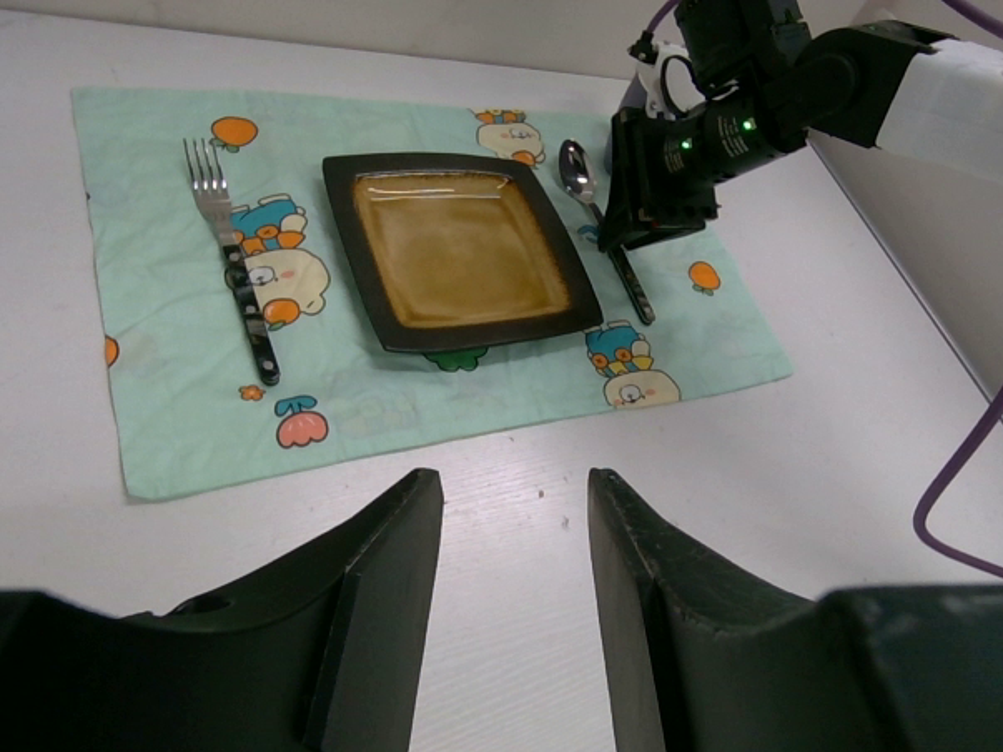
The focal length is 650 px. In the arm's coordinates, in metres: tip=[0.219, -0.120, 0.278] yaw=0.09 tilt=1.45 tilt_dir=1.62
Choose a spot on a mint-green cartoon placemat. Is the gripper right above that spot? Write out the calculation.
Mint-green cartoon placemat: at (167, 398)
Going straight down, the gripper lands at: (369, 678)
Error right in the picture ≈ -0.147 m
Error up in the picture ≈ 0.156 m
Picture right, in the arm's axes = (cos(yaw), sin(yaw)) = (cos(0.09), sin(0.09)) = (0.996, 0.090)
Picture up, in the arm's axes = (-sin(yaw), cos(yaw)) = (-0.090, 0.996)
Move = error right · picture right + error up · picture up = -0.147 · (0.996, 0.090) + 0.156 · (-0.090, 0.996) = (-0.160, 0.142) m
Target = tip + move = (0.219, -0.120) + (-0.160, 0.142) = (0.059, 0.022) m
Length of the move = √((-0.160)² + 0.142²) = 0.214 m
Lined up (within 0.02 m)? 0.214 ≥ 0.02, so no
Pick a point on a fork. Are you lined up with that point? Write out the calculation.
Fork: at (233, 275)
Going straight down, the gripper lands at: (369, 678)
Error right in the picture ≈ -0.130 m
Error up in the picture ≈ 0.258 m
Picture right, in the arm's axes = (cos(yaw), sin(yaw)) = (cos(0.09), sin(0.09)) = (0.996, 0.090)
Picture up, in the arm's axes = (-sin(yaw), cos(yaw)) = (-0.090, 0.996)
Move = error right · picture right + error up · picture up = -0.130 · (0.996, 0.090) + 0.258 · (-0.090, 0.996) = (-0.153, 0.245) m
Target = tip + move = (0.219, -0.120) + (-0.153, 0.245) = (0.066, 0.125) m
Length of the move = √((-0.153)² + 0.245²) = 0.289 m
Lined up (within 0.02 m)? 0.289 ≥ 0.02, so no
